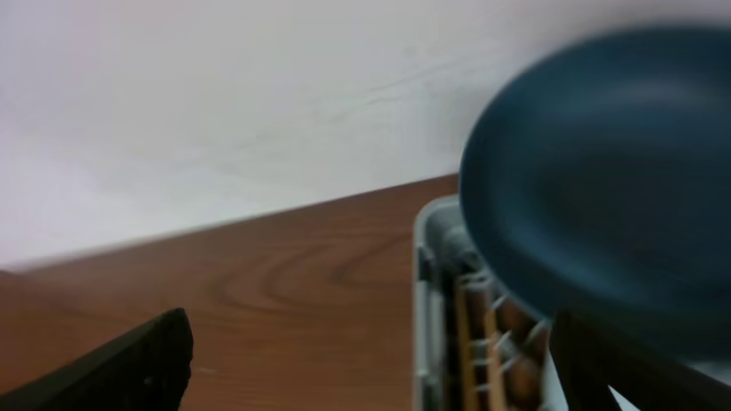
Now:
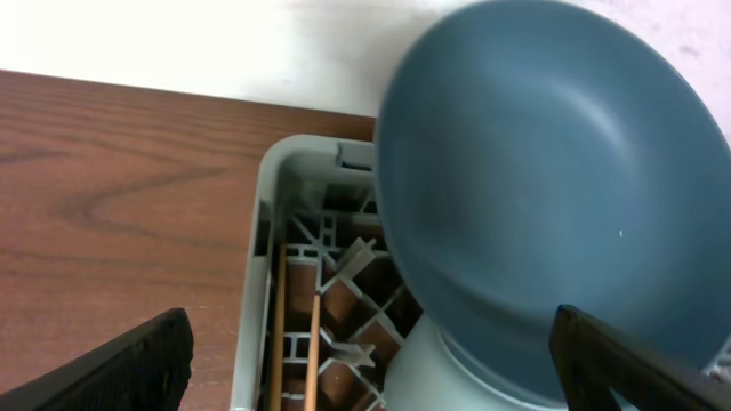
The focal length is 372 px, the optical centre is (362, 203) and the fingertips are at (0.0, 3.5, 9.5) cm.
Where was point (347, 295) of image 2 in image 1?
[516, 309]
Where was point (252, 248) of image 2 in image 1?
[417, 276]
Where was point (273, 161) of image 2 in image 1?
[421, 220]
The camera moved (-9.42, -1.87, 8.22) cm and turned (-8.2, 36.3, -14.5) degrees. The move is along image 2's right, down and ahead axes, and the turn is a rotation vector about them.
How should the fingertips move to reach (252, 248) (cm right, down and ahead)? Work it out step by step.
Match in image 1: (417, 276)
Lens distortion: small
Without the rotation = (417, 276) rotated by (8.2, -36.3, 14.5) degrees = (152, 206)
Parallax in x = 152 - 252 = -100 px
Pixels from centre = 152 - 362 = -210 px
Depth = (focal length · move right - pixels from centre · move ahead) / parallax = (372 · (-9.42) - (-210) · 8.22) / (-100) = (-3504.24 - (-1726.2)) / (-100) = -1778.04 / (-100) = 17.8 cm
Right of the camera = (x - centre x) · depth / focal length = (252 - 362) · 17.8 / 372 = -5.3 cm
Down from the camera = (y - centre y) · depth / focal length = (248 - 203) · 17.8 / 372 = 2.2 cm
From the fingertips = (right, down, depth) - fingertips = (-5.3, 2.2, 17.8) - (0.0, 3.5, 9.5) = (-5.3, -1.3, 8.3) cm
Between the fingers? no
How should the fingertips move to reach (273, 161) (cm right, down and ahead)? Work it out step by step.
Match in image 1: (421, 220)
Lens distortion: small
Without the rotation = (421, 220) rotated by (8.2, -36.3, 14.5) degrees = (173, 147)
Parallax in x = 173 - 273 = -100 px
Pixels from centre = 173 - 362 = -189 px
Depth = (focal length · move right - pixels from centre · move ahead) / parallax = (372 · (-9.42) - (-189) · 8.22) / (-100) = (-3504.24 - (-1553.58)) / (-100) = -1950.66 / (-100) = 19.5 cm
Right of the camera = (x - centre x) · depth / focal length = (273 - 362) · 19.5 / 372 = -4.7 cm
Down from the camera = (y - centre y) · depth / focal length = (161 - 203) · 19.5 / 372 = -2.2 cm
From the fingertips = (right, down, depth) - fingertips = (-4.7, -2.2, 19.5) - (0.0, 3.5, 9.5) = (-4.7, -5.7, 10.0) cm
Between the fingers? no
